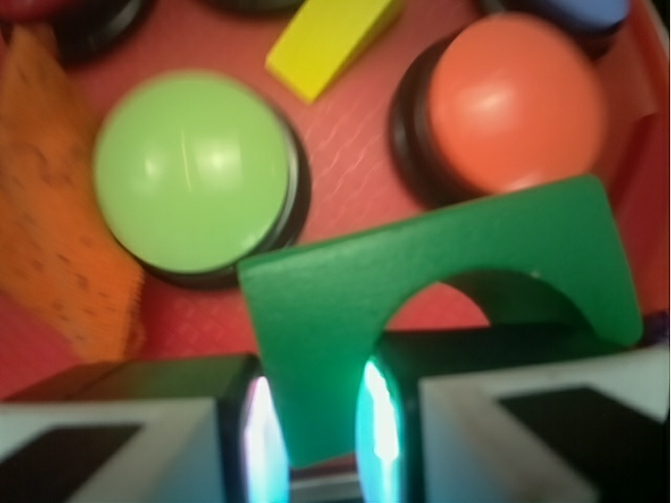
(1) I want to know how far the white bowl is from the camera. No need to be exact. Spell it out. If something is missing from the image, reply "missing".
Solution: missing
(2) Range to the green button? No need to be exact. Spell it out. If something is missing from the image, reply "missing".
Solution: twelve centimetres
